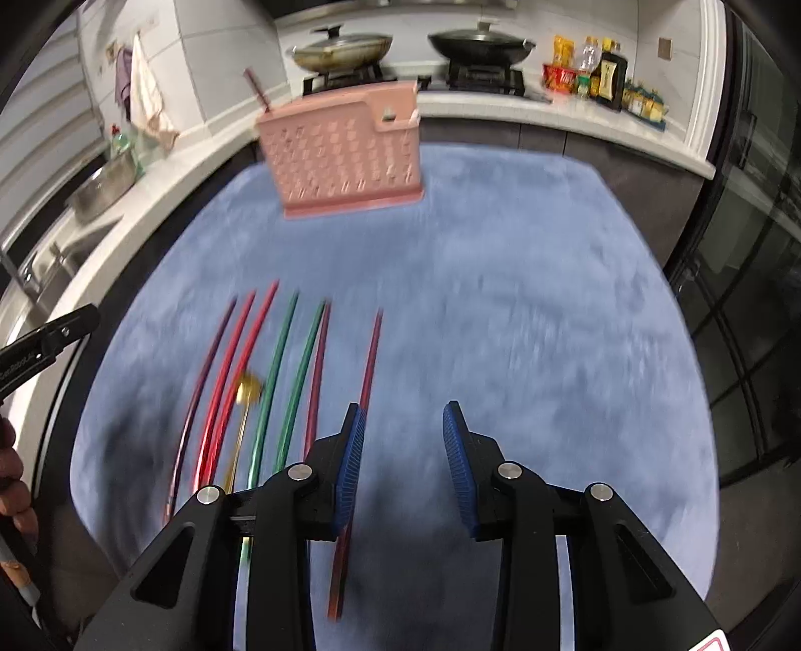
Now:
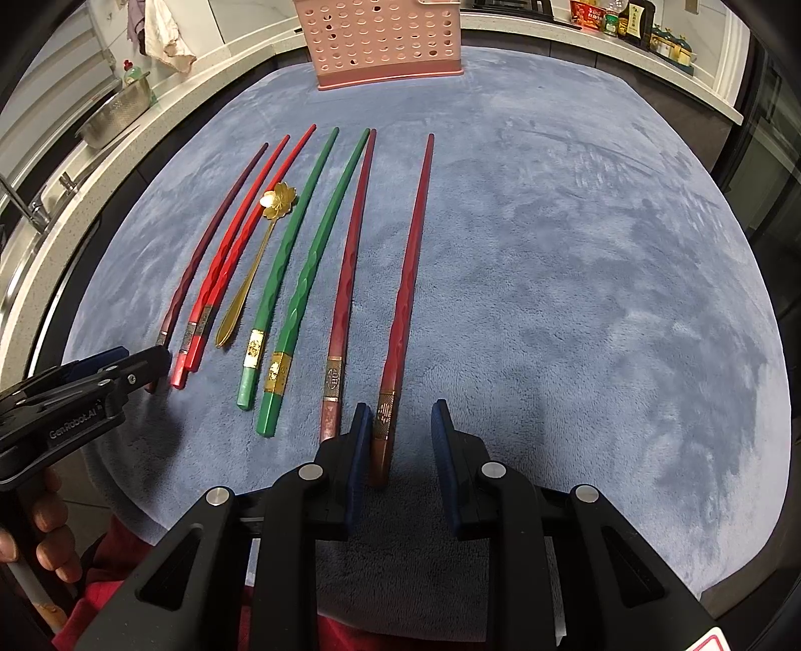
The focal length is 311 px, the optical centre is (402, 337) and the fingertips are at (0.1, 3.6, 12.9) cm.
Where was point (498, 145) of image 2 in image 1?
[440, 325]
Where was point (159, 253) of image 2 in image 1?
[152, 404]
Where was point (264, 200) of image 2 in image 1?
[236, 389]
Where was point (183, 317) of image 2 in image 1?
[184, 485]
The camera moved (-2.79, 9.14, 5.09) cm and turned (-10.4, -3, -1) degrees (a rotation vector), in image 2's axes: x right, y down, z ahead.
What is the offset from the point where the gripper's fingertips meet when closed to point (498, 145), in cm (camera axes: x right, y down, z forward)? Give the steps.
Same point in image 1: (440, 325)
Lens distortion: too large to triangulate
Estimated depth ≈ 19.6 cm
Right of the camera ≈ 7.3 cm
Down from the camera ≈ -14.6 cm
From the fingertips = (right, down, depth) - fingertips = (7.3, -14.6, 19.6) - (0.1, 3.6, 12.9) = (7.2, -18.2, 6.7) cm
Would the fingertips close on that exact spot? no
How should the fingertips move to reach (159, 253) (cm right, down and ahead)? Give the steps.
Same point in image 1: (152, 404)
Lens distortion: too large to triangulate
Estimated depth ≈ 20.1 cm
Right of the camera ≈ -21.1 cm
Down from the camera ≈ -7.2 cm
From the fingertips = (right, down, depth) - fingertips = (-21.1, -7.2, 20.1) - (0.1, 3.6, 12.9) = (-21.2, -10.8, 7.2) cm
Would the fingertips close on that exact spot? no
